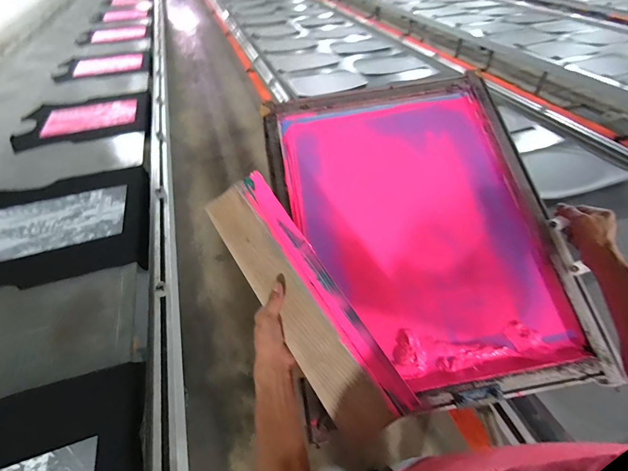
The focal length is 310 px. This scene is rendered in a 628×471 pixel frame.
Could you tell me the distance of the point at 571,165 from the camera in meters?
1.28

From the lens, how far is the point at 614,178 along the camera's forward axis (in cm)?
120.9

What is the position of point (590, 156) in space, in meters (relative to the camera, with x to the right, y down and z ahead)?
(1.117, -0.320, 1.287)

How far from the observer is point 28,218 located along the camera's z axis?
1.16 m

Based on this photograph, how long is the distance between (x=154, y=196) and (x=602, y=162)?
1752 mm

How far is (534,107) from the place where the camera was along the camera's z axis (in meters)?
1.60

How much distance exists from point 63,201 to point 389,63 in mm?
1961

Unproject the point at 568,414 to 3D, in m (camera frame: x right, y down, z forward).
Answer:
(0.526, 0.371, 0.655)

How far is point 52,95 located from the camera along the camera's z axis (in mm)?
1913

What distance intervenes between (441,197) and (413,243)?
12.6cm

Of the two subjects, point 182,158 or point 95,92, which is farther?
point 182,158

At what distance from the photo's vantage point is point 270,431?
1.343 feet

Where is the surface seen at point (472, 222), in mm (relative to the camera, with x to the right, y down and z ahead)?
(333, -26, 664)

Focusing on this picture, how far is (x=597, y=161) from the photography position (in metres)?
1.26

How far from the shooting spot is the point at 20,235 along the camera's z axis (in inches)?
43.23

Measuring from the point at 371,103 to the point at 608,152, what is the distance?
1153 millimetres

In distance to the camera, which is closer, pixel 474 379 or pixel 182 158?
pixel 474 379

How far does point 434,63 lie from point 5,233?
7.762 ft

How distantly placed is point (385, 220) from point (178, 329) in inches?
25.32

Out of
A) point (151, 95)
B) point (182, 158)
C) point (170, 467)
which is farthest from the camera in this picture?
point (182, 158)

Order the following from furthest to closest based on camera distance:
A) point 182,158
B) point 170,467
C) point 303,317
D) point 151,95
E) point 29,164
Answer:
point 182,158 > point 151,95 > point 29,164 > point 170,467 > point 303,317

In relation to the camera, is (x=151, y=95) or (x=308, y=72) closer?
(x=151, y=95)

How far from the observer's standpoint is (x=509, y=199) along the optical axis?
26.23 inches
